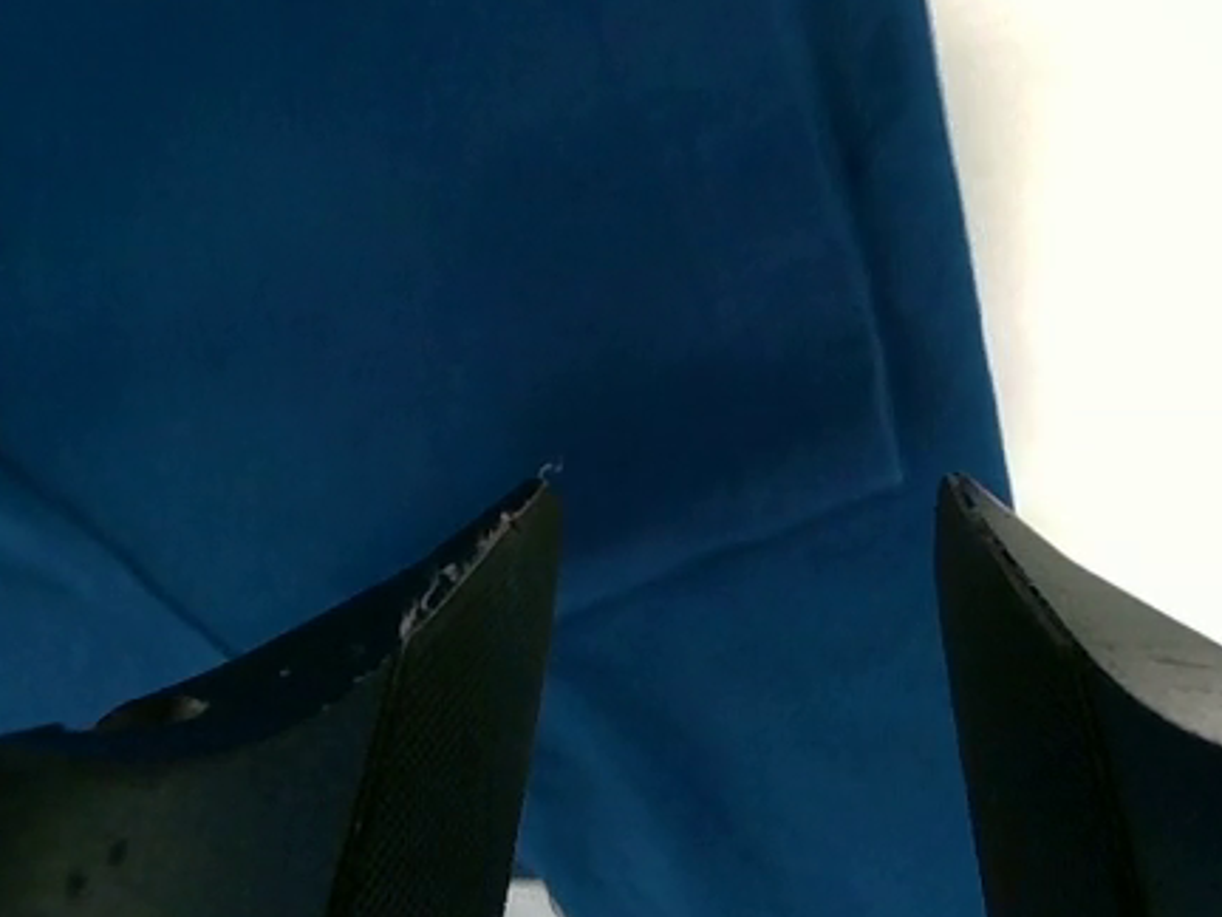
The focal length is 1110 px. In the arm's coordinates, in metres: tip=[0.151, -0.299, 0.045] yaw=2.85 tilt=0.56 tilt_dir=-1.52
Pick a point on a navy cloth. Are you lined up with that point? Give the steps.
Navy cloth: at (383, 97)
Spot straight below the gripper: (780, 409)
Gap right in the image ≈ -0.061 m
Gap up in the image ≈ 0.048 m
Image right, in the arm's axes = (cos(yaw), sin(yaw)) = (cos(2.85), sin(2.85)) = (-0.958, 0.287)
Image up, in the arm's axes = (-sin(yaw), cos(yaw)) = (-0.287, -0.958)
Move = gap right * image right + gap up * image up = -0.061 * (-0.958, 0.287) + 0.048 * (-0.287, -0.958) = (0.045, -0.063) m
Goal = tip + move = (0.151, -0.299) + (0.045, -0.063) = (0.196, -0.362) m
Distance to move = sqrt(0.045^2 + (-0.063)^2) = 0.077 m
Lined up (within 0.02 m)? 0.077 >= 0.02, so no
